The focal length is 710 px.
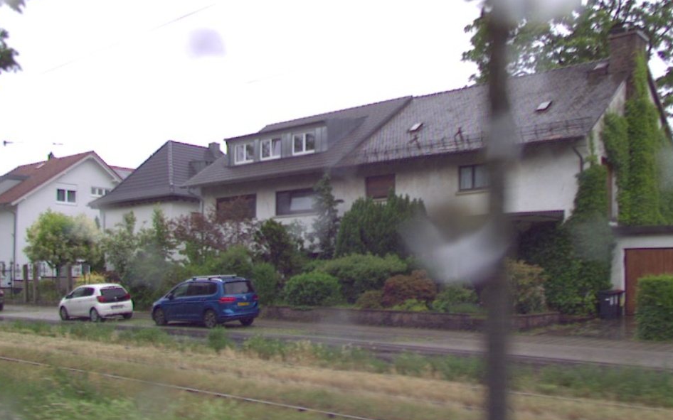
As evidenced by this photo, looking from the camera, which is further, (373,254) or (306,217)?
(306,217)

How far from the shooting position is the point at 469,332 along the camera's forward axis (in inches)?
842

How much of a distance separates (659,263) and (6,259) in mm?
45494

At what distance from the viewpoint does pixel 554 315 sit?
24834 mm

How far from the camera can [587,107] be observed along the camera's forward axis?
26.1 meters

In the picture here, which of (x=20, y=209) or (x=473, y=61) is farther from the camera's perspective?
(x=20, y=209)

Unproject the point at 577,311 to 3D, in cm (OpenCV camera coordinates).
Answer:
(826, 339, 2419)

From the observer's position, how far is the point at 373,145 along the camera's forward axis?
32282mm

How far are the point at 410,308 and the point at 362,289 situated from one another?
106 inches

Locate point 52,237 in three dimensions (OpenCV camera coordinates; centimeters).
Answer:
(-1672, 161, 4173)

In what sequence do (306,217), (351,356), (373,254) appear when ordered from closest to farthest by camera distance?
(351,356) < (373,254) < (306,217)

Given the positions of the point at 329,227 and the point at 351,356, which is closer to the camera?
the point at 351,356

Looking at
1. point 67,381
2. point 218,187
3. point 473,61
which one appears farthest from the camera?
point 218,187

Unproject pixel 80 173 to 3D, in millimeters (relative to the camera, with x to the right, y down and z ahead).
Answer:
(-20056, -2707, 55819)

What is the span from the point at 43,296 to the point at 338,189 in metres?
23.6

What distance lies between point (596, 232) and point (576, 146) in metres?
2.96

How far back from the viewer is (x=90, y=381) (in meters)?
11.1

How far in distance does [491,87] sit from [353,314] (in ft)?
72.5

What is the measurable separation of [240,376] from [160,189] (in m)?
36.1

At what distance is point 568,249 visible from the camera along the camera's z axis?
24.6 m

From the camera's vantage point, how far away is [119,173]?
64.4 m

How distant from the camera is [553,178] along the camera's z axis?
82.9 ft

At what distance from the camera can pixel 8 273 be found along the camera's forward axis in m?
51.9
